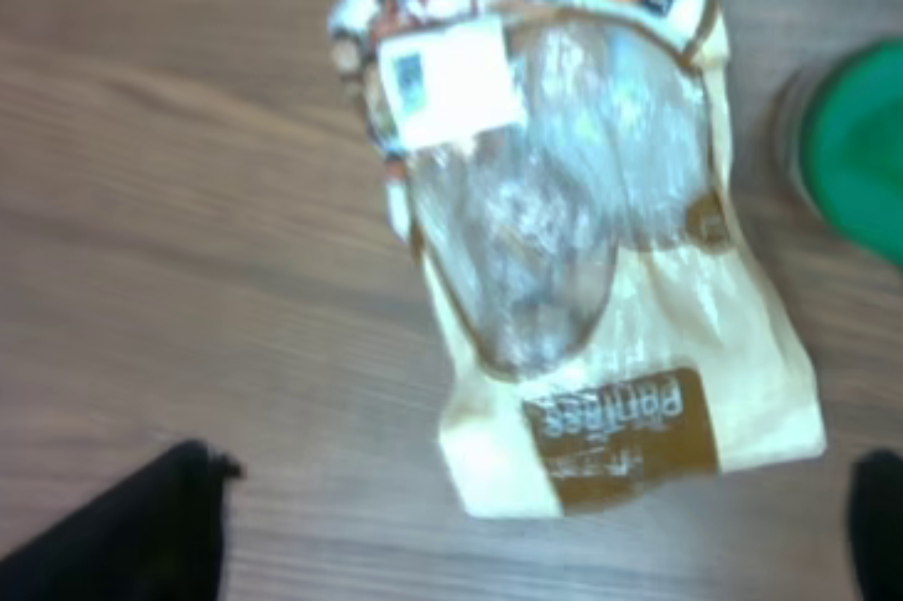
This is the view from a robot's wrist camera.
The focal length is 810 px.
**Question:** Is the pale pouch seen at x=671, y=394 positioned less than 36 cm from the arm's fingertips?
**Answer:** yep

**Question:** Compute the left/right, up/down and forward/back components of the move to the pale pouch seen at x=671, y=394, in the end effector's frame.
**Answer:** right 4.2 cm, down 12.4 cm and forward 17.2 cm

